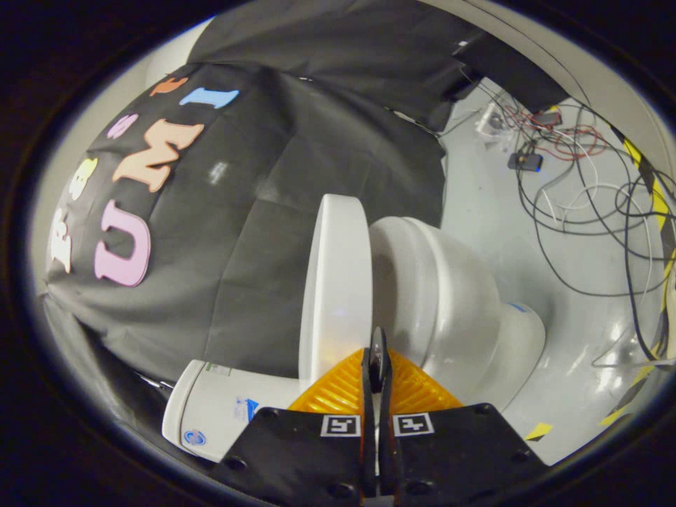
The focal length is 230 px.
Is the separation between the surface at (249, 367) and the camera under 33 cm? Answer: No.
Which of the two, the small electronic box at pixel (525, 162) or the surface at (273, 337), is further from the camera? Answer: The surface at (273, 337).
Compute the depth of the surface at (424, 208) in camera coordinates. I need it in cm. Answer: Roughly 85.6 cm.
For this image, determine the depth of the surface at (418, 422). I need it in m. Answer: Roughly 0.058 m.
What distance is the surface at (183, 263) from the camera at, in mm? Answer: Roughly 627 mm.
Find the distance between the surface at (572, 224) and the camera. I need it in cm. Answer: Roughly 27.1 cm.
